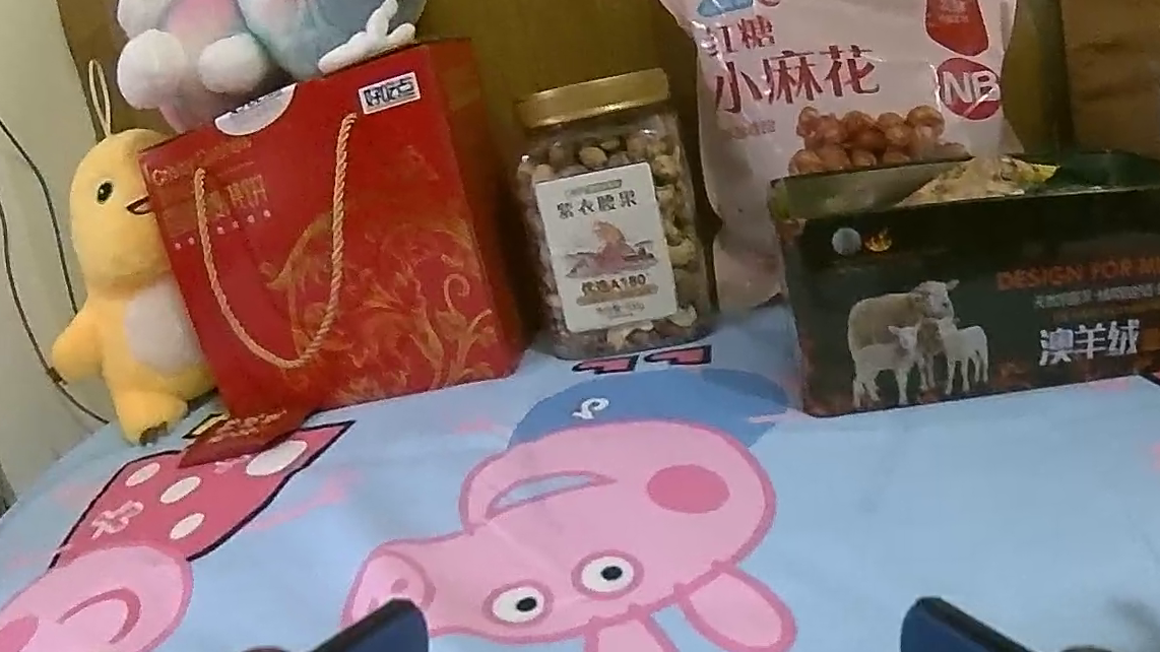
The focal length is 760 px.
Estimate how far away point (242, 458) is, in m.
0.394
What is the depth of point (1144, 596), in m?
0.184
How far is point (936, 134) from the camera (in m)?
0.393
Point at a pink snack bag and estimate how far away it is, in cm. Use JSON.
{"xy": [844, 50], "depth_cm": 39.2}
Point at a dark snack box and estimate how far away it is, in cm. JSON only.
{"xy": [1092, 274], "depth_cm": 27.3}
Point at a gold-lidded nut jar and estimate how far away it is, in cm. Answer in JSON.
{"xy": [606, 188], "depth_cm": 38.3}
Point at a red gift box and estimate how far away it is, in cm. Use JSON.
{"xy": [421, 312], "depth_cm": 41.3}
